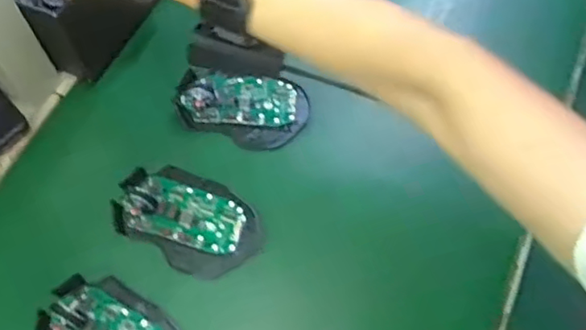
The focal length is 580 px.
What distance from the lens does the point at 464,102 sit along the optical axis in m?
0.33

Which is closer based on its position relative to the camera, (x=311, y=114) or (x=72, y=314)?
(x=72, y=314)

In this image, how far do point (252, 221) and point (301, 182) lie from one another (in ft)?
0.23

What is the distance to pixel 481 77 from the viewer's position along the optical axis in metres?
0.33

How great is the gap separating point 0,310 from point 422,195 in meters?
0.38

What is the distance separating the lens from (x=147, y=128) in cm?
53.5

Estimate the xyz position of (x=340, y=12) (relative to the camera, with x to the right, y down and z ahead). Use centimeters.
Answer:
(2.9, -9.6, 35.8)

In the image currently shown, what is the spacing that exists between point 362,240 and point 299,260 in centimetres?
6.4

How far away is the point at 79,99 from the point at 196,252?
18.5cm

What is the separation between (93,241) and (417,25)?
14.00 inches

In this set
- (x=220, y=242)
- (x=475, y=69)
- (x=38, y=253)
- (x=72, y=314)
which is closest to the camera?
(x=475, y=69)

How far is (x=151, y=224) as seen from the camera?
46.1 cm

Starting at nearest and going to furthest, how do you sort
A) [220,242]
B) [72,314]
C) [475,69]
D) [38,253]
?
[475,69]
[72,314]
[220,242]
[38,253]

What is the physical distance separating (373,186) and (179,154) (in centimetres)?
18.1

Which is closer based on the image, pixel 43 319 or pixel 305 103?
pixel 43 319

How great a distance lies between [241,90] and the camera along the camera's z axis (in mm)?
513

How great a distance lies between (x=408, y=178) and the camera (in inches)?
18.59

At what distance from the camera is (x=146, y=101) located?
1.746ft

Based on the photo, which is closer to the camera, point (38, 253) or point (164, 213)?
point (164, 213)

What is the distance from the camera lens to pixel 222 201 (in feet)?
1.56

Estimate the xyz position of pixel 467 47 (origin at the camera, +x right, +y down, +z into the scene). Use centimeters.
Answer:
(9.9, -6.8, 33.4)

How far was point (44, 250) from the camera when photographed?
520 millimetres

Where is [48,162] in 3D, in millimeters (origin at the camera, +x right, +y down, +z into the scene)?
(-224, -2, 517)
